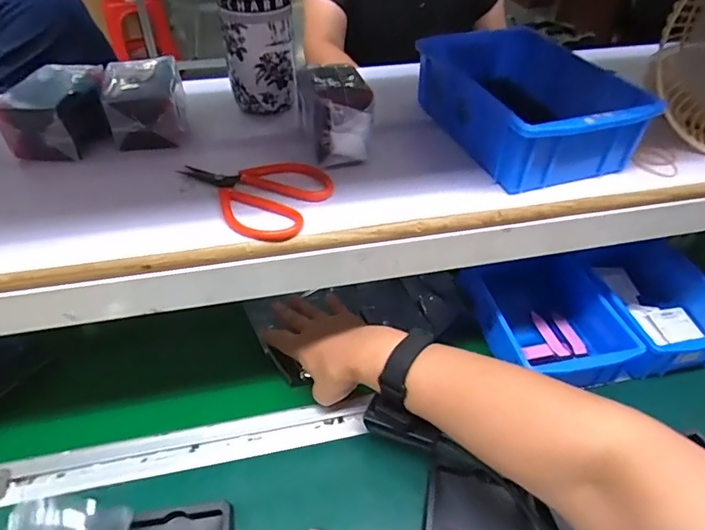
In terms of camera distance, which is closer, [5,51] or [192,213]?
[192,213]

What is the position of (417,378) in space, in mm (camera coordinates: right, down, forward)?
(53, 92, 399)

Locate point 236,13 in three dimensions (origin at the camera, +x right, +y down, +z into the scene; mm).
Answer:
(-102, -220, 430)

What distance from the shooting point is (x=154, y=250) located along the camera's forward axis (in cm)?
36.0

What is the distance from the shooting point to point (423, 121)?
0.500m

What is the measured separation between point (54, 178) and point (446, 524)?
44.9 centimetres

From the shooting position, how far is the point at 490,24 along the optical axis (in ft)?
3.542

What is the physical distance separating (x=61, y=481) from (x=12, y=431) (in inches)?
3.80

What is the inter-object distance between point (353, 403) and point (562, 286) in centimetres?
29.3

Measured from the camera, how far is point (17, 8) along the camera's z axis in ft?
2.387

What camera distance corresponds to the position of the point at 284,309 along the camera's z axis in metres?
0.554

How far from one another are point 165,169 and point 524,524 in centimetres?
43.4

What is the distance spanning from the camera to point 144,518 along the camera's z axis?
16.16 inches

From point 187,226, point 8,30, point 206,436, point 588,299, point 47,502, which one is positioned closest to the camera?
point 187,226

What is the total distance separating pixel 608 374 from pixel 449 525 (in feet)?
0.782

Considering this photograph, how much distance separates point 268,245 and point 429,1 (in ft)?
2.644

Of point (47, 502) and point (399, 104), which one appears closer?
point (47, 502)

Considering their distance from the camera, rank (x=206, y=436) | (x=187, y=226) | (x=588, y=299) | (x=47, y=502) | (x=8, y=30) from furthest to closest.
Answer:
(x=8, y=30) → (x=588, y=299) → (x=206, y=436) → (x=47, y=502) → (x=187, y=226)

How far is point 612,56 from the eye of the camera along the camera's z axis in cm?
54.6

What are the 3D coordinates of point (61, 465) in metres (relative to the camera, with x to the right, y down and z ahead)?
(-0.277, 0.190, 0.466)

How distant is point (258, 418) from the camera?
51.2 cm

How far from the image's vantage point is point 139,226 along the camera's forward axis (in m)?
0.381
